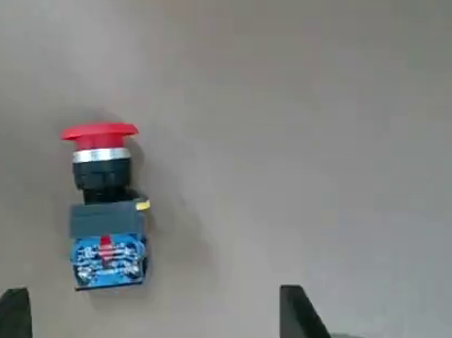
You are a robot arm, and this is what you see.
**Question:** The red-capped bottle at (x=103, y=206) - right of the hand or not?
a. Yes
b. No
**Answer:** b.

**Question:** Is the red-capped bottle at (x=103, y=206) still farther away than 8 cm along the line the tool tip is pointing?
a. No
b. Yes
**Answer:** a.

